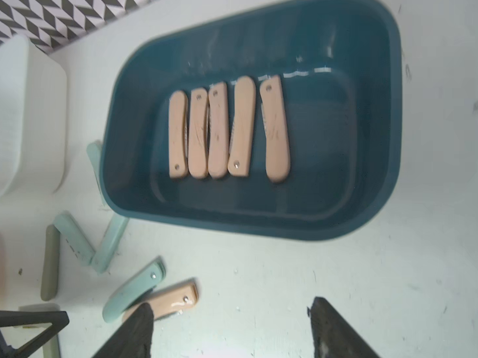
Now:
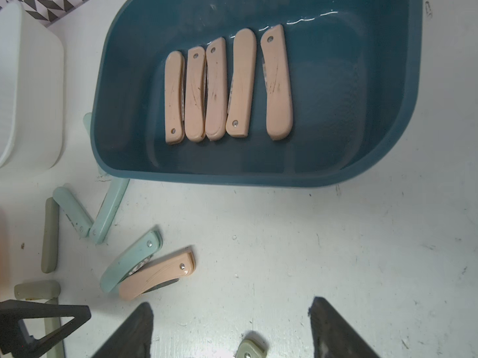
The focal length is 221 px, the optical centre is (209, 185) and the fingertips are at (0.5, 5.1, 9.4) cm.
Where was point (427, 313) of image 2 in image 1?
[414, 349]
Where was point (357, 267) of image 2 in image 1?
[350, 304]
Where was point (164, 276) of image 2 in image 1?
[167, 307]
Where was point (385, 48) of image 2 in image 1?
[372, 109]
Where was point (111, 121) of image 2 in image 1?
[118, 159]
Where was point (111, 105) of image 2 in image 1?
[119, 144]
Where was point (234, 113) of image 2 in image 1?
[235, 154]
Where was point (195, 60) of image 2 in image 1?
[198, 102]
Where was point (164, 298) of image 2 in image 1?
[167, 329]
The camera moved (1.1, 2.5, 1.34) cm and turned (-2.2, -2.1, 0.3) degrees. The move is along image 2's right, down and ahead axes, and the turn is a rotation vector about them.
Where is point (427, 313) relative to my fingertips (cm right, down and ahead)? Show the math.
Same point in image 1: (414, 349)
Lens distortion: small, but non-square pixels can throw off triangulation
Depth by eye ≈ 14.0 cm
Right of the camera ≈ 13.9 cm
Down from the camera ≈ 7.6 cm
From the fingertips = (right, down, depth) − fingertips = (13.9, 7.6, 14.0) − (0.5, 5.1, 9.4) = (13.4, 2.5, 4.6) cm
Between the fingers? no
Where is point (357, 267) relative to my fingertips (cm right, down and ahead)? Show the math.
Same point in image 1: (350, 304)
Lens distortion: small, but non-square pixels can throw off triangulation
Depth by eye ≈ 15.9 cm
Right of the camera ≈ 10.6 cm
Down from the camera ≈ 5.5 cm
From the fingertips = (right, down, depth) − fingertips = (10.6, 5.5, 15.9) − (0.5, 5.1, 9.4) = (10.1, 0.4, 6.5) cm
Between the fingers? no
